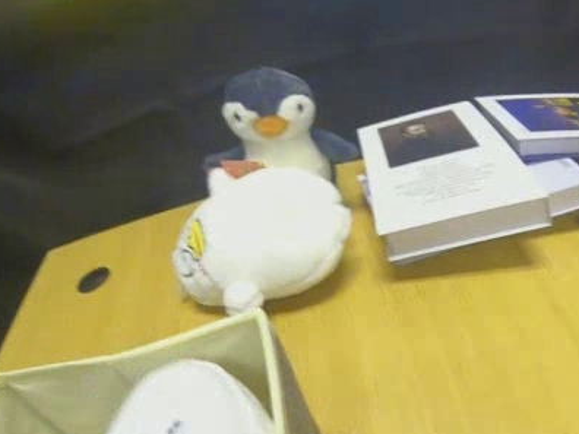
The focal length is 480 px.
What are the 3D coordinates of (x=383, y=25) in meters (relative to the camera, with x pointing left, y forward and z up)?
(-0.159, 0.708, 0.363)

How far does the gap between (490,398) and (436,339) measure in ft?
0.273

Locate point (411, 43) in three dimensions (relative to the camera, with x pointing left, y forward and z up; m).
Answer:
(-0.203, 0.721, 0.336)

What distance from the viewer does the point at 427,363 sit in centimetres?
38.1

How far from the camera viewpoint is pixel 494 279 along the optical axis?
44.8cm

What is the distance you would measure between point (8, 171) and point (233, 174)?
536mm

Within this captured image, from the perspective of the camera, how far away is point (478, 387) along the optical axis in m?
0.344

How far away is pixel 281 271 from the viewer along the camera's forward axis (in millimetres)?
463

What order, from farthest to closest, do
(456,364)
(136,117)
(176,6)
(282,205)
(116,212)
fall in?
(116,212) → (136,117) → (176,6) → (282,205) → (456,364)

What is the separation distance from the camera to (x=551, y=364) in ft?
1.125

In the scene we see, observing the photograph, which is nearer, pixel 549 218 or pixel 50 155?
pixel 549 218

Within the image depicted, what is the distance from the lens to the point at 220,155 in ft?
2.056

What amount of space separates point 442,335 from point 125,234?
1.865ft

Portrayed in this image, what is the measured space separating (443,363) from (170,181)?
62.6 centimetres

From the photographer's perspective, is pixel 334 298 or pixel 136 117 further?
pixel 136 117

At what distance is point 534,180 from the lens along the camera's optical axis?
0.429 meters

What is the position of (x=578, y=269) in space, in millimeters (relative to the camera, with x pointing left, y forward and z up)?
(-296, 429, -35)

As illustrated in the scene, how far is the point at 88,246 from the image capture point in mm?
801

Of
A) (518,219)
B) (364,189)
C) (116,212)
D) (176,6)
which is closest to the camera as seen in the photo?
(518,219)

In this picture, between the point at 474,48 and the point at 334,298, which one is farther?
the point at 474,48

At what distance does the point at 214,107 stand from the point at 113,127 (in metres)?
0.178

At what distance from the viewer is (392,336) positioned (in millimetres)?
420

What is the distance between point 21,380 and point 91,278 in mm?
452
